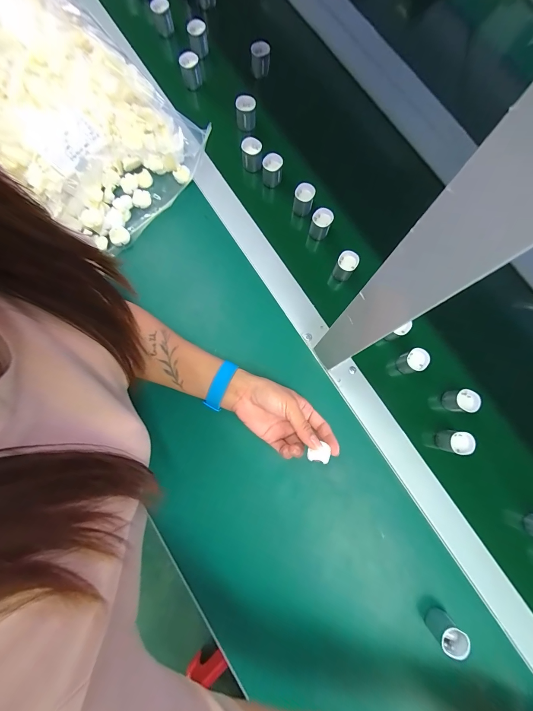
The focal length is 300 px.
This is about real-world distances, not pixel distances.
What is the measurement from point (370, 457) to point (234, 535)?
0.203 metres

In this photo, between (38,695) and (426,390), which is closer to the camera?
(38,695)

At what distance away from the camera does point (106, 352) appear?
0.269 m

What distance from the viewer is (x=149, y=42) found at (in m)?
0.649

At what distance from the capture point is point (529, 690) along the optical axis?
347 mm

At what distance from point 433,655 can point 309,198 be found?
626 millimetres

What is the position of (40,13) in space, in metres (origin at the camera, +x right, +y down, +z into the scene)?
(-0.317, -0.481, 0.419)

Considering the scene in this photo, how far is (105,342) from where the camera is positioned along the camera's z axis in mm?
262

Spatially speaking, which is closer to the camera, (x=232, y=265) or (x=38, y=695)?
(x=38, y=695)

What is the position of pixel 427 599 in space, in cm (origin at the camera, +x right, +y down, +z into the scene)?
(19.9, 30.1, 36.7)

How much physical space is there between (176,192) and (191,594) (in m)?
0.564

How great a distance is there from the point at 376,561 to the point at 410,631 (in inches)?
3.59

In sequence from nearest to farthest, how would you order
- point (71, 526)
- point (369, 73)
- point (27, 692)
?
point (27, 692)
point (71, 526)
point (369, 73)

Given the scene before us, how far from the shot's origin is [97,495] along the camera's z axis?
0.206 metres

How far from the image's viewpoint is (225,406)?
367 millimetres

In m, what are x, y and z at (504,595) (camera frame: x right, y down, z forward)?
(0.294, 0.297, 0.369)

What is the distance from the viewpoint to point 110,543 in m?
0.203

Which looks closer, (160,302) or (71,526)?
(71,526)

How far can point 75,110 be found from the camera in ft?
1.359

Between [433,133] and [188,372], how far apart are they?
0.567 m

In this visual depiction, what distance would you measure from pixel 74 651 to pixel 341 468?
1.021 ft

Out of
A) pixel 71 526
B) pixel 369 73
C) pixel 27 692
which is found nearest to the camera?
pixel 27 692

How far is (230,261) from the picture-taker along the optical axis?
45.2 centimetres
